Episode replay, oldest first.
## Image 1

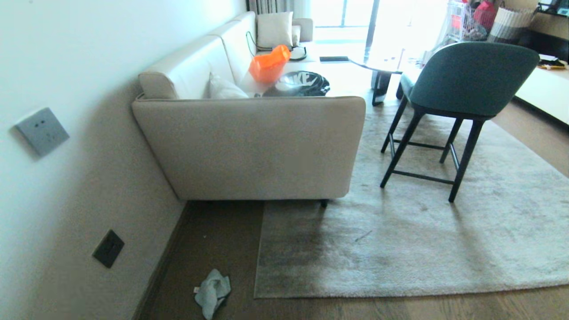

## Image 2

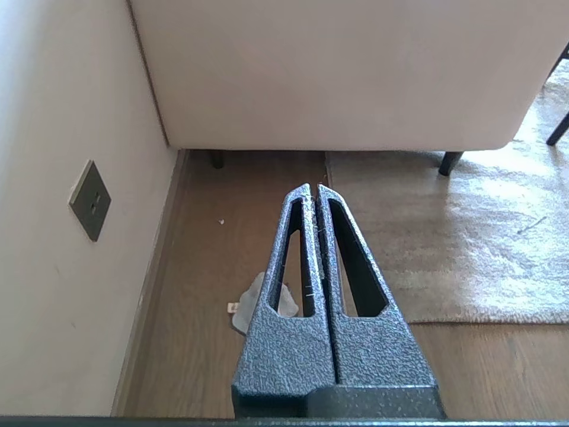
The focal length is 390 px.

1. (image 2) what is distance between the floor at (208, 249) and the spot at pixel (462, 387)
24.0 inches.
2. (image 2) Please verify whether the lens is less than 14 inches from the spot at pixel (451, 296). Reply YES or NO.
NO.
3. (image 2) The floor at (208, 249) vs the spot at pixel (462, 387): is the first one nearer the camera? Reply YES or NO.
NO.
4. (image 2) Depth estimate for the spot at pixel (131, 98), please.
27.5 inches.
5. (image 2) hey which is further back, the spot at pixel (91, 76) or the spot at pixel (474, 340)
The spot at pixel (474, 340).
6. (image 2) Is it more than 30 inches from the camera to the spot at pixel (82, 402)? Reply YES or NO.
NO.
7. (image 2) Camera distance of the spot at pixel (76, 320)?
19.9 inches.
